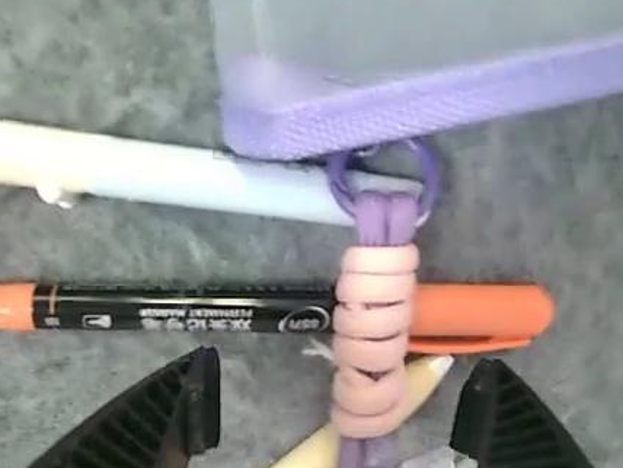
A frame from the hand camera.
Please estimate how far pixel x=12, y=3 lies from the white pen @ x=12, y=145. 2.8 cm or so.
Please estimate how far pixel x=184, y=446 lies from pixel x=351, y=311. 4.7 cm or so.
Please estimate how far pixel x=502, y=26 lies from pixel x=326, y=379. 8.8 cm or so.
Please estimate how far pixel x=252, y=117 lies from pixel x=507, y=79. 4.9 cm or so.
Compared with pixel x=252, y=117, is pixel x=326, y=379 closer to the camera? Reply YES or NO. NO
